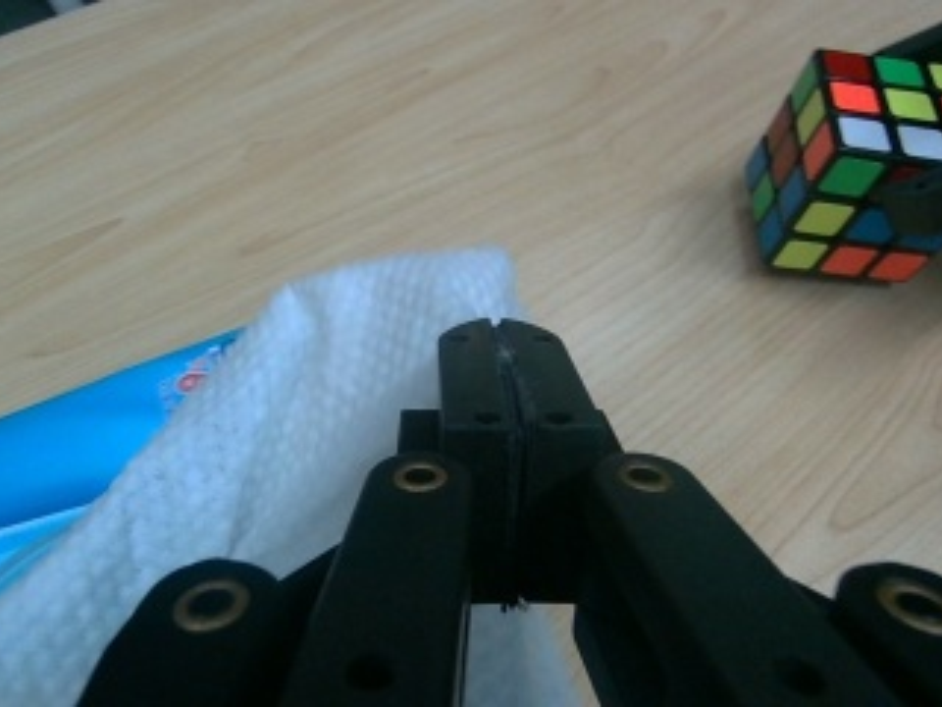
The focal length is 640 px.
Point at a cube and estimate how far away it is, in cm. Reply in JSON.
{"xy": [884, 116], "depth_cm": 21.0}
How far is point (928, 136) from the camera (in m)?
0.205
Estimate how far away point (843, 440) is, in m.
0.220
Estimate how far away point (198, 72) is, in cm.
35.4
